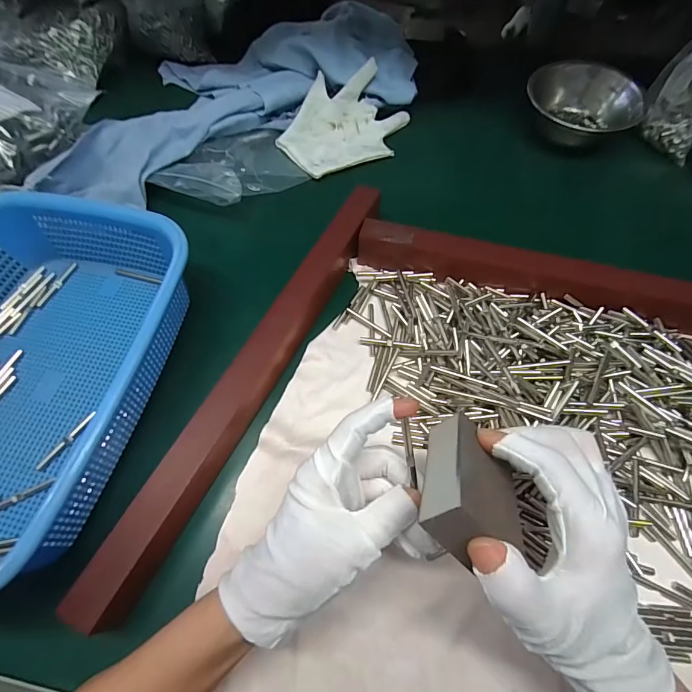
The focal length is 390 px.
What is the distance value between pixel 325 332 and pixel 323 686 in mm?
248

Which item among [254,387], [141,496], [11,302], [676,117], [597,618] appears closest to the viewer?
[597,618]

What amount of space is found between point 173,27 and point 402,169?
1.174 ft

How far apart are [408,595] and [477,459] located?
12.2 cm

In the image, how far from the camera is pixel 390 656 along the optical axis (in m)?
0.25

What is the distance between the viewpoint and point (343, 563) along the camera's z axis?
0.20m

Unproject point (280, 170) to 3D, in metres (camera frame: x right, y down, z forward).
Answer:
(-0.076, -0.204, 0.456)

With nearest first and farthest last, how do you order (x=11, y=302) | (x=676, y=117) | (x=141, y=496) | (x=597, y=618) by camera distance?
(x=597, y=618) → (x=141, y=496) → (x=11, y=302) → (x=676, y=117)

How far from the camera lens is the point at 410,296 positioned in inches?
13.96

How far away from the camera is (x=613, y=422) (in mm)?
297

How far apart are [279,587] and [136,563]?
102 mm

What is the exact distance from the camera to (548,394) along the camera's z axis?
0.30 meters

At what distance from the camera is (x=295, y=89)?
0.47 m

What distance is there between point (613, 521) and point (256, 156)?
18.27 inches

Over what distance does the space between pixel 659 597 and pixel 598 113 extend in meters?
0.49

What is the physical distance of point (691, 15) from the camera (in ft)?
1.70

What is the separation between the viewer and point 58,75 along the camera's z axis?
0.49 meters

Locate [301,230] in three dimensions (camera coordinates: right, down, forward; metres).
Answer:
(-0.052, -0.134, 0.457)

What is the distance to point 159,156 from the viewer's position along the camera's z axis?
1.377 ft

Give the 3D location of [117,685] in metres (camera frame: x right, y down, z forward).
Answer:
(-0.116, 0.172, 0.200)

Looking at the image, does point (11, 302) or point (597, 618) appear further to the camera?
point (11, 302)

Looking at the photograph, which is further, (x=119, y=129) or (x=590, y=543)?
(x=119, y=129)

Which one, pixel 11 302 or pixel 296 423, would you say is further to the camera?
pixel 11 302
